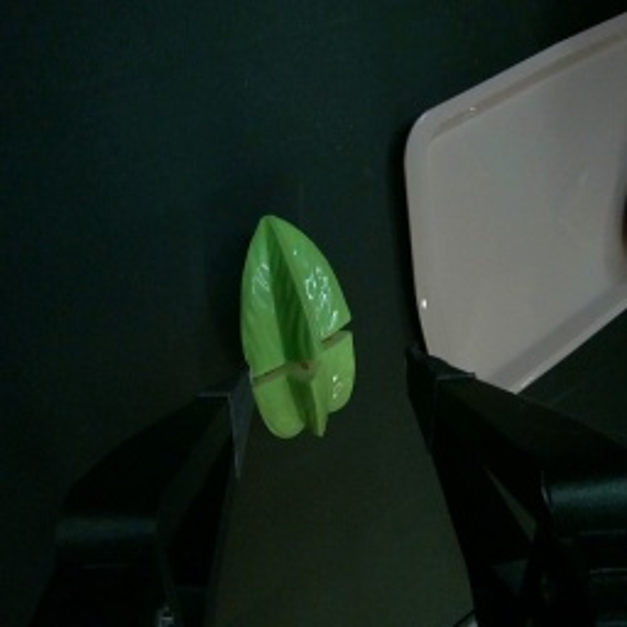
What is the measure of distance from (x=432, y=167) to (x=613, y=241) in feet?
0.547

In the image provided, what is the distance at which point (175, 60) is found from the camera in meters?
0.149

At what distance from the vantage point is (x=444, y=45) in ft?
0.634

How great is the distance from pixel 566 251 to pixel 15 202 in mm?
304

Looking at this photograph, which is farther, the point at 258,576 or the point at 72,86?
the point at 258,576

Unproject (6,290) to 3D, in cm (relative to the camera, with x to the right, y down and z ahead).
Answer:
(-11.6, -0.7, 14.3)

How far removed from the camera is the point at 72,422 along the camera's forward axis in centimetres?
15.9

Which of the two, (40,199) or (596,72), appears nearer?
(40,199)

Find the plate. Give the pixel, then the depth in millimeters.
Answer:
(527,221), 239 millimeters

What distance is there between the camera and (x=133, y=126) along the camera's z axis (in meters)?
0.148

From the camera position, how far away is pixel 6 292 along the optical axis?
0.469ft

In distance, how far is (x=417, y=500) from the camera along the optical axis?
244 millimetres

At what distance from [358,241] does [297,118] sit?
2.10 inches

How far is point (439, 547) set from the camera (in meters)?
0.259

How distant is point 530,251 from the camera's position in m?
0.244

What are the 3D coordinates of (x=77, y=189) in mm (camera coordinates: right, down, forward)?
(-91, -36, 145)

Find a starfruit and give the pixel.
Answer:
(300, 361)

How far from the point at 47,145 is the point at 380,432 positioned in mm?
187
